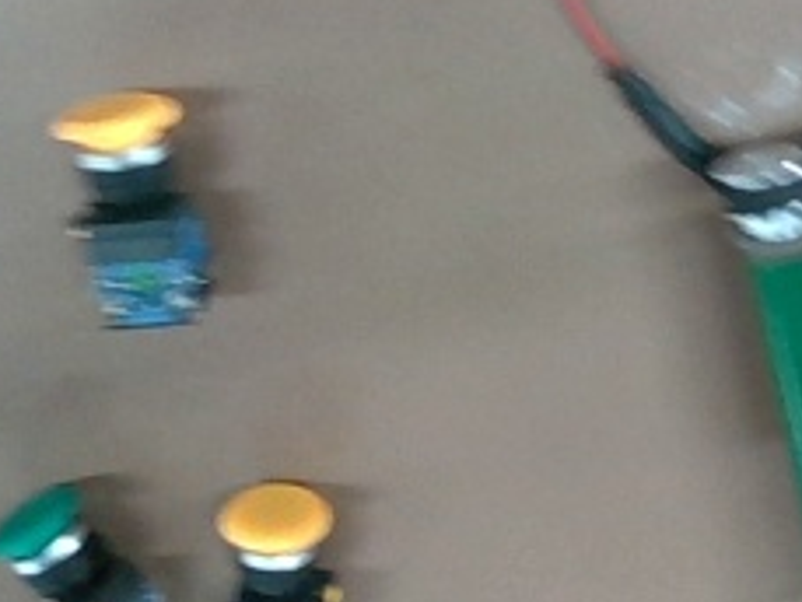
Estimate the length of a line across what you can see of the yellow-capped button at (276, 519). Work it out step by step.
True span ≈ 4.3 cm
Endpoints: (218, 519), (334, 519)
Span in the image = 334 − 218 = 116 px
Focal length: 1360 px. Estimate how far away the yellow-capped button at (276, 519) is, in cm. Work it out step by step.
Depth = focal length × true span / span in the image = 1360 × 4.3 / 116 = 50.4 cm
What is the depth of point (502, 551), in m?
0.529
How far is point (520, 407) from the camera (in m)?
0.509
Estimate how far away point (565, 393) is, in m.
0.506
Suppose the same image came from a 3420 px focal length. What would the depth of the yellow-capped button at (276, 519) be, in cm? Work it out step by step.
Depth = focal length × true span / span in the image = 3420 × 4.3 / 116 = 126.8 cm
